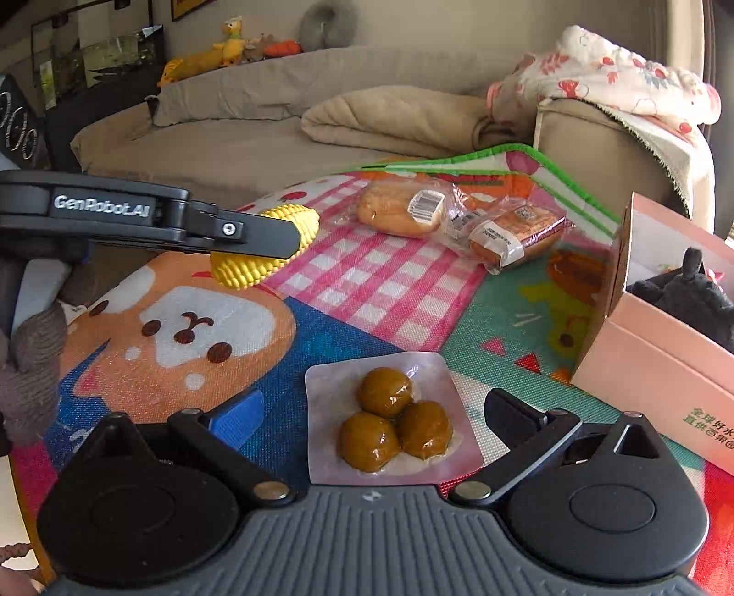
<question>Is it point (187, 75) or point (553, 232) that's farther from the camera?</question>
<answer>Point (187, 75)</answer>
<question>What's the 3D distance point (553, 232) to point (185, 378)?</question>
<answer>0.280 m</answer>
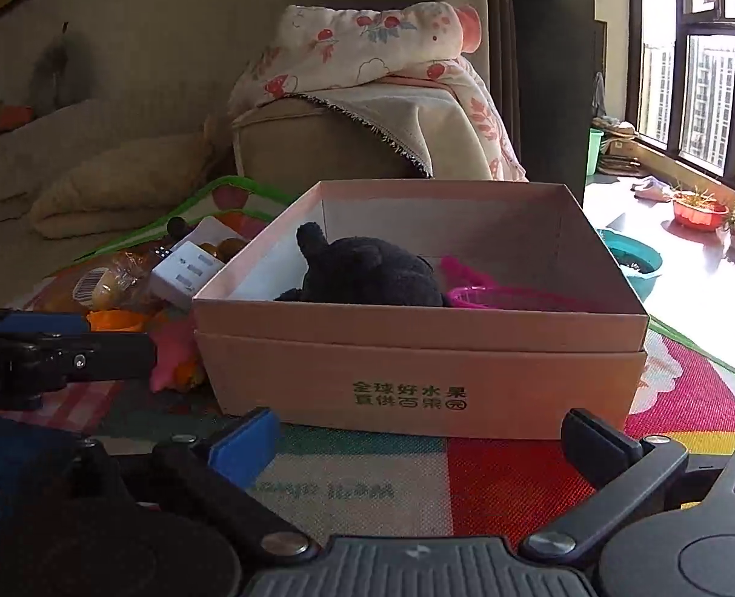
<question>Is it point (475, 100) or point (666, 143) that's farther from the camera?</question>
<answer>Point (666, 143)</answer>
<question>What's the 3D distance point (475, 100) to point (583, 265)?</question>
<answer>0.325 m</answer>
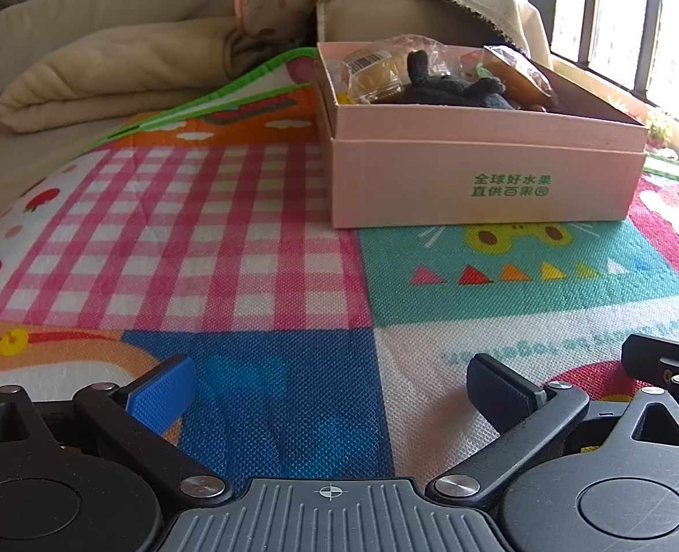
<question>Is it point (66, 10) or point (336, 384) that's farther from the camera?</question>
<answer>Point (66, 10)</answer>
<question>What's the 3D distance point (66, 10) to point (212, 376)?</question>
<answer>1.124 m</answer>
